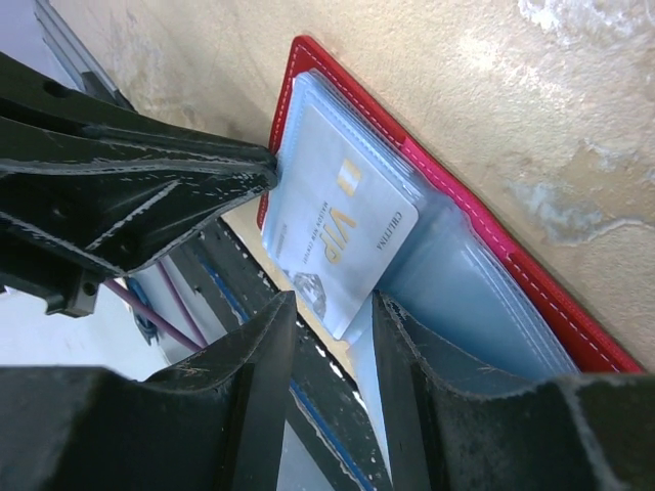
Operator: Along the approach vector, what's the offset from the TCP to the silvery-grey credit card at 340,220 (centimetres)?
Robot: 1.6
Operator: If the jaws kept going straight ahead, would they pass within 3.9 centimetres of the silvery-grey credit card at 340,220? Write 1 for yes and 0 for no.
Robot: 1
